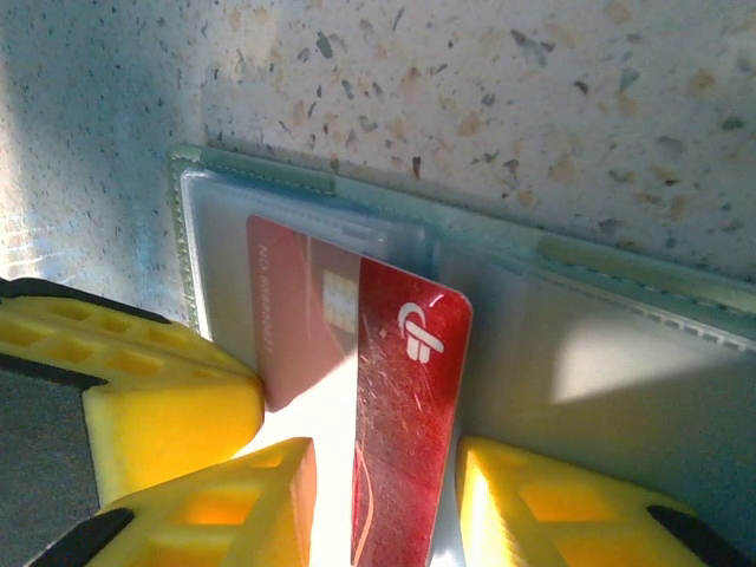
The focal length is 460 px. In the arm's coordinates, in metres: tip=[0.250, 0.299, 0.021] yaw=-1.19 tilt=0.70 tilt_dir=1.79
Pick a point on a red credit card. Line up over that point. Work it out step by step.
Red credit card: pixel (360, 339)
Spot straight below the gripper: (387, 459)
Error right in the picture ≈ -0.005 m
Error up in the picture ≈ 0.026 m
Picture right, in the arm's axes = (cos(yaw), sin(yaw)) = (cos(-1.19), sin(-1.19)) = (0.372, -0.928)
Picture up, in the arm's axes = (-sin(yaw), cos(yaw)) = (0.928, 0.372)
Move = error right × picture right + error up × picture up = -0.005 × (0.372, -0.928) + 0.026 × (0.928, 0.372) = (0.022, 0.014) m
New position = tip + move = (0.250, 0.299) + (0.022, 0.014) = (0.272, 0.313) m
Length of the move = √(0.022² + 0.014²) = 0.026 m
Lined up before moving (within 0.02 m)? 0.026 ≥ 0.02, so no
